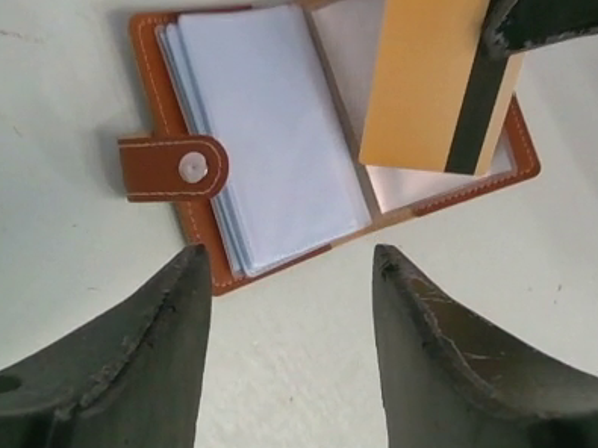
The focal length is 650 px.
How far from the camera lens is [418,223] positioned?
30.0 cm

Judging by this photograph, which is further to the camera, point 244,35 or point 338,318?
point 338,318

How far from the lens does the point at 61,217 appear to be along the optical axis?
210 millimetres

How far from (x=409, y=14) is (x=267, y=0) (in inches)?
2.85

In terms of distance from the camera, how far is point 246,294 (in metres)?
0.244

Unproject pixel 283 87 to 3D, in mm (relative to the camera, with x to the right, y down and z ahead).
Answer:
(-6, -54, 253)

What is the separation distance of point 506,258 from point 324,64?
0.142 metres

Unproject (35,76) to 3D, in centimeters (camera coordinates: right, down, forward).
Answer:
(-8.7, -4.9, 21.1)

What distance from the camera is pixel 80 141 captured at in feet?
0.712

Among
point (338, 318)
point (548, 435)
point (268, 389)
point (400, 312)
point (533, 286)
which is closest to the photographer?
point (548, 435)

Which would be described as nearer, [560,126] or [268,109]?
[268,109]

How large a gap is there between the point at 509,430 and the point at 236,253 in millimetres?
191

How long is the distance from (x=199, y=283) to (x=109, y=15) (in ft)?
0.473

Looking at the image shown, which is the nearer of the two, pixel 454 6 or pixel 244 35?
pixel 454 6

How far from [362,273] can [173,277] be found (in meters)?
0.166

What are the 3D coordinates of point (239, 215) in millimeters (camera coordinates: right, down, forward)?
(-22, -3, 239)

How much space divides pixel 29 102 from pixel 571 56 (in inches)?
12.74

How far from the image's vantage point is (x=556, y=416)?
0.141 ft

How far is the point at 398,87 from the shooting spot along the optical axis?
240 millimetres

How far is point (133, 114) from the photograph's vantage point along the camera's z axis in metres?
0.229

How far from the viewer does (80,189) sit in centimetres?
21.5

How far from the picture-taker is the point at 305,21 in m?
0.264

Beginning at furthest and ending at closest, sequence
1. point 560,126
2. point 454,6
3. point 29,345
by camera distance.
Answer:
1. point 560,126
2. point 454,6
3. point 29,345
